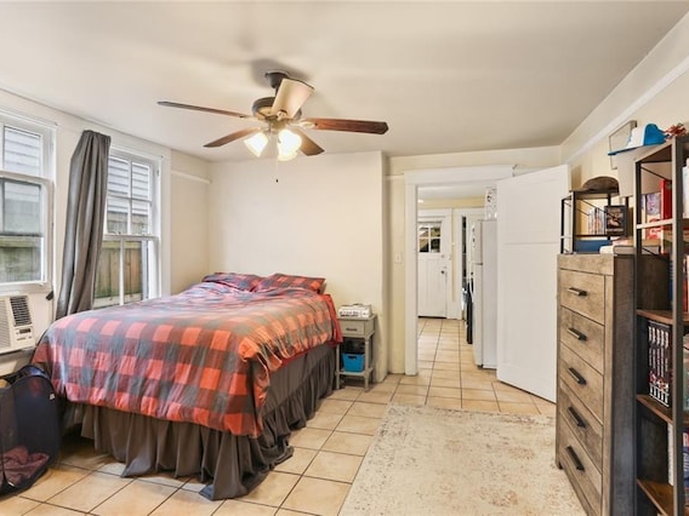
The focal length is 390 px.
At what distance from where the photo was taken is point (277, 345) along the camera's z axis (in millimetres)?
2421

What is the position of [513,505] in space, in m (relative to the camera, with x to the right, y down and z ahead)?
(0.87, 1.27, 2.00)

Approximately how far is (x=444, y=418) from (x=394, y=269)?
165 cm

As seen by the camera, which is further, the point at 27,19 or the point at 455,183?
the point at 455,183

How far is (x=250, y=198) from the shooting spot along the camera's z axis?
14.3 feet

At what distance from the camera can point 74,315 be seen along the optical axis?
2.59 metres

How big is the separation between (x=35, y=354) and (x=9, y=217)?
935mm

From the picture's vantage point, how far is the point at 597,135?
2.80 meters

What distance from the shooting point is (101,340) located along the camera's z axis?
2.37 m

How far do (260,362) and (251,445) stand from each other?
1.75ft

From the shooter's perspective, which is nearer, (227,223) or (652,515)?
(652,515)

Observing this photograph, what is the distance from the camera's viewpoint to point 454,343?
5510 mm

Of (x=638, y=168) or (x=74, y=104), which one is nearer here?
(x=638, y=168)

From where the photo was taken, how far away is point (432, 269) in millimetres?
7584

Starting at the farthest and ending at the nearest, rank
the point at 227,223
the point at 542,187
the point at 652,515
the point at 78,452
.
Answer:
the point at 227,223, the point at 542,187, the point at 78,452, the point at 652,515

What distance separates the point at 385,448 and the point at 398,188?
2.58 metres

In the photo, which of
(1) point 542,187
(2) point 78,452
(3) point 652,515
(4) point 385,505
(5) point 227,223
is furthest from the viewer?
(5) point 227,223

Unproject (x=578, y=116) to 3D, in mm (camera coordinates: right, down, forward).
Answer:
(1778, -1076, 2970)

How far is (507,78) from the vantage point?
232 centimetres

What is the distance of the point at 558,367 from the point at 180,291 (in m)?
3.48

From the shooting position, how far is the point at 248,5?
1.67m

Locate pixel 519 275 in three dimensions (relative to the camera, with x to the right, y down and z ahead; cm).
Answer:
(163, 16, 364)

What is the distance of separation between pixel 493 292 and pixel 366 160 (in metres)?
1.97
